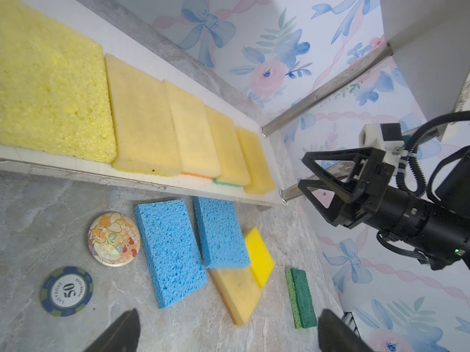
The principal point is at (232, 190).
Suppose the fingertips of the gripper sit at the origin. Along the camera axes, x forward, y right, z up, where is the yellow sponge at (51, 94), in centimeters?
Answer: (7.5, -13.7, 12.7)
With the camera at the origin and axes x forward, y right, z up, what are the coordinates of the blue poker chip in centimeters?
Answer: (19.7, -14.6, -7.9)
